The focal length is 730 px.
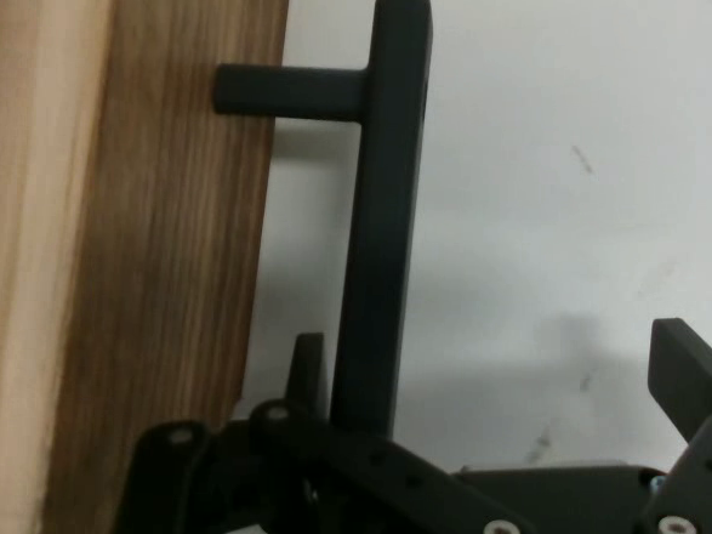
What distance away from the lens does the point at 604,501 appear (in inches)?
4.23

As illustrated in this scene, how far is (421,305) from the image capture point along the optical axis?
0.769 feet

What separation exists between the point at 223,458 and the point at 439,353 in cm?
11.2

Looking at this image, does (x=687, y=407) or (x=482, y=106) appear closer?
(x=687, y=407)

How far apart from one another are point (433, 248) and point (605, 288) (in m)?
0.054

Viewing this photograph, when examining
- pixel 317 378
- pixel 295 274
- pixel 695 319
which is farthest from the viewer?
pixel 295 274

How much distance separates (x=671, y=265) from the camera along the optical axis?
221 millimetres

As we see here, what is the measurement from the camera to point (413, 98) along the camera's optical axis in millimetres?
168

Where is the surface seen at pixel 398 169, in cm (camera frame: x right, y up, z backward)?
(1.0, 2.2, -16.7)

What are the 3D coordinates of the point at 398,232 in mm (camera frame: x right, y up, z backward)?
(10, 8, -171)

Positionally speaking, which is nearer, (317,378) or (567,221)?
(317,378)

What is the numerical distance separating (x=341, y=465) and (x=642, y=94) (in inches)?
6.73

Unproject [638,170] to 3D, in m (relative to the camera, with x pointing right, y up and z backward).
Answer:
(0.087, 0.030, -0.227)

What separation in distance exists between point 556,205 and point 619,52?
53 mm

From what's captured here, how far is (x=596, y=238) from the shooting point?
0.227 m

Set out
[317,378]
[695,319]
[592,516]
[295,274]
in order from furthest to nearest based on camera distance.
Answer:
[295,274] > [695,319] > [317,378] > [592,516]

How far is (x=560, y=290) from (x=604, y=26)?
3.40 inches

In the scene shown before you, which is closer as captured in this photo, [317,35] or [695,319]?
[695,319]

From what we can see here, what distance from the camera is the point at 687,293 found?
21.9 cm

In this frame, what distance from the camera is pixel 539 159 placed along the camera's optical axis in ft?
0.765

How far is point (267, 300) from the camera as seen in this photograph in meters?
0.244

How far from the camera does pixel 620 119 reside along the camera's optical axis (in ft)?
0.754

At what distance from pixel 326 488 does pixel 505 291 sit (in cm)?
12.9
